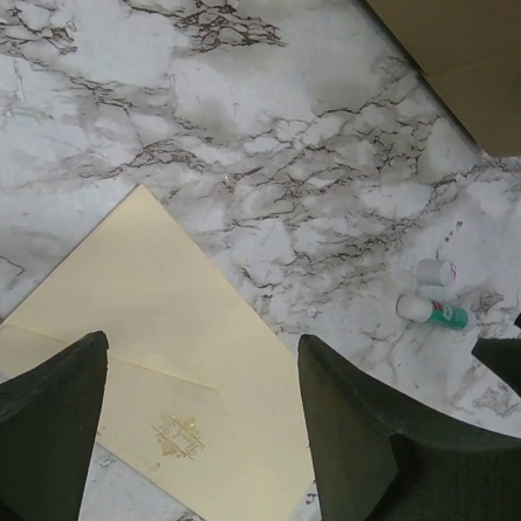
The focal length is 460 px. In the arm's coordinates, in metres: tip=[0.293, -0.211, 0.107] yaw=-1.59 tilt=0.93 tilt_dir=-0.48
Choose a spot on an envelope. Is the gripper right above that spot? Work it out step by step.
Envelope: at (201, 409)
Going straight down, the gripper lands at: (110, 312)
Offset right in the picture ≈ 0.052 m
Offset up in the picture ≈ -0.060 m
Picture right, in the arm's axes = (cos(yaw), sin(yaw)) = (cos(-1.59), sin(-1.59)) = (-0.019, -1.000)
Picture up, in the arm's axes = (-sin(yaw), cos(yaw)) = (1.000, -0.019)
Move = offset right × picture right + offset up × picture up = 0.052 × (-0.019, -1.000) + (-0.060) × (1.000, -0.019) = (-0.061, -0.051) m
New position = tip + move = (0.293, -0.211) + (-0.061, -0.051) = (0.232, -0.262) m
Distance to move = √((-0.061)² + (-0.051)²) = 0.080 m
Lined up (within 0.02 m)? 0.080 ≥ 0.02, so no
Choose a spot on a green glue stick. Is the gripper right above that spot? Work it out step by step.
Green glue stick: at (418, 309)
Going straight down, the gripper lands at: (110, 312)
Offset right in the picture ≈ 0.227 m
Offset up in the picture ≈ -0.013 m
Picture right, in the arm's axes = (cos(yaw), sin(yaw)) = (cos(-1.59), sin(-1.59)) = (-0.019, -1.000)
Picture up, in the arm's axes = (-sin(yaw), cos(yaw)) = (1.000, -0.019)
Move = offset right × picture right + offset up × picture up = 0.227 × (-0.019, -1.000) + (-0.013) × (1.000, -0.019) = (-0.017, -0.227) m
New position = tip + move = (0.293, -0.211) + (-0.017, -0.227) = (0.276, -0.438) m
Distance to move = √((-0.017)² + (-0.227)²) = 0.228 m
Lined up (within 0.02 m)? 0.228 ≥ 0.02, so no
